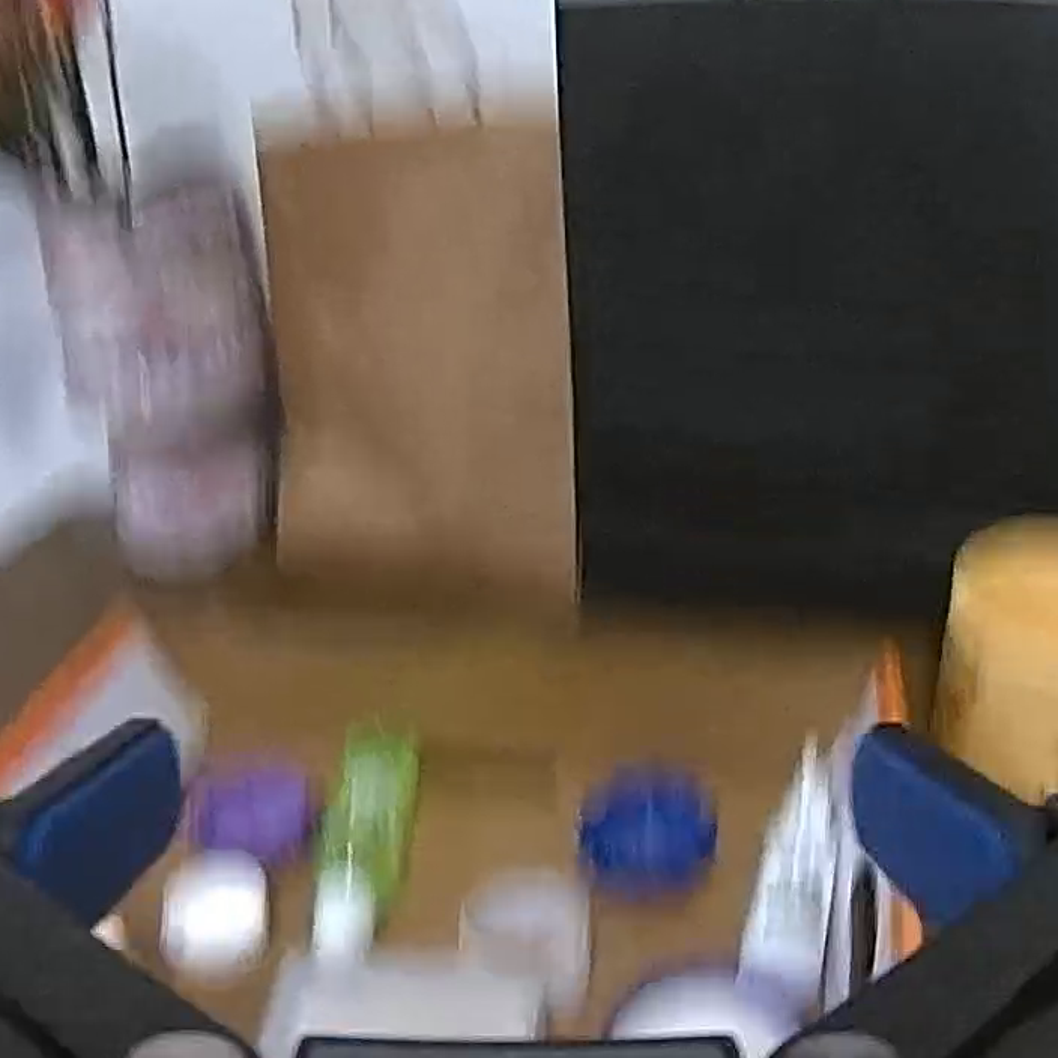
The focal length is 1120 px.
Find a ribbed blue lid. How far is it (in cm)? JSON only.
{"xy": [646, 824], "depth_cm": 41.0}
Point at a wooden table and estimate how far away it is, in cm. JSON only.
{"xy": [486, 665], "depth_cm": 45.0}
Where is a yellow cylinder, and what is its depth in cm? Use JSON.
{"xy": [1049, 642], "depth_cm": 40.9}
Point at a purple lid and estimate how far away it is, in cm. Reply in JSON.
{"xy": [250, 807], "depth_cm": 43.6}
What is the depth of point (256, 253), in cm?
69.2
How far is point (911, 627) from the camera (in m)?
0.54
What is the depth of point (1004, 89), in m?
0.43
